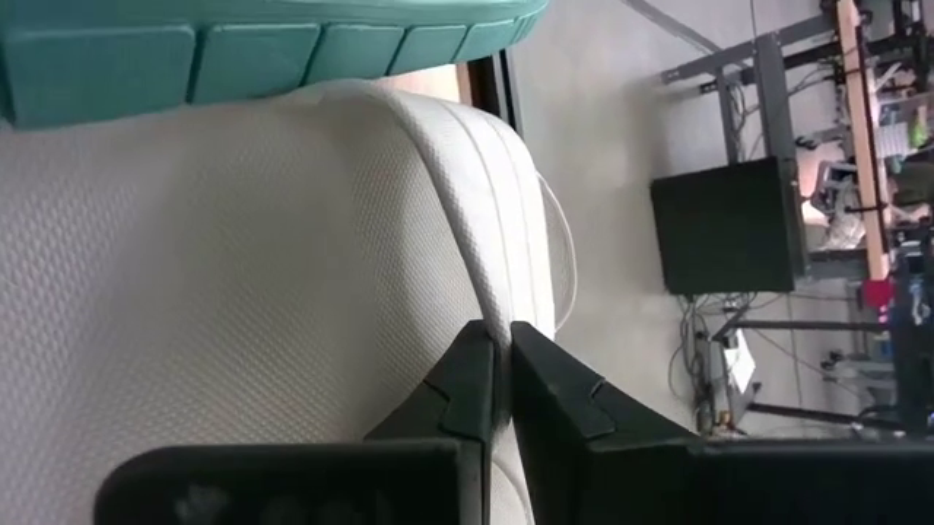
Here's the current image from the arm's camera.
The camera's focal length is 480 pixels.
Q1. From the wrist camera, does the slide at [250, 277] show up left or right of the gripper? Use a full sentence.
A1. To reach the slide at [250, 277], the hand has to go left.

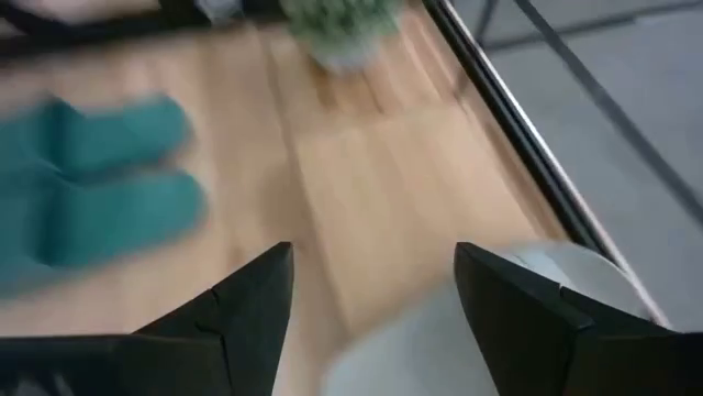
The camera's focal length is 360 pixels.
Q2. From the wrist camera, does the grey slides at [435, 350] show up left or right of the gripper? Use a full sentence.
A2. To reach the grey slides at [435, 350], the hand has to go right.

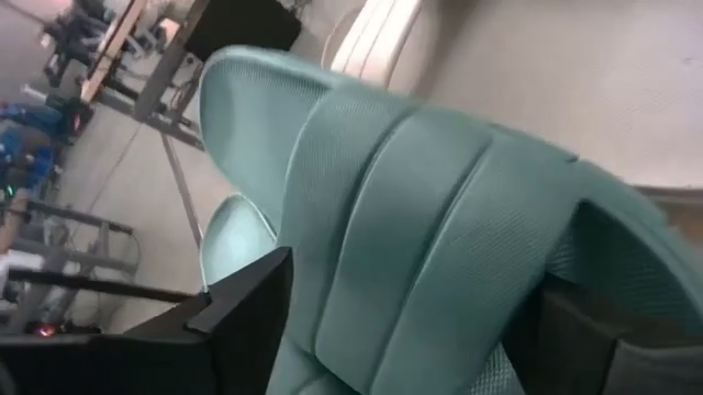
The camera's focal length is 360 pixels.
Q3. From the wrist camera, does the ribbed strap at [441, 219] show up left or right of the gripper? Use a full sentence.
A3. To reach the ribbed strap at [441, 219], the hand has to go right.

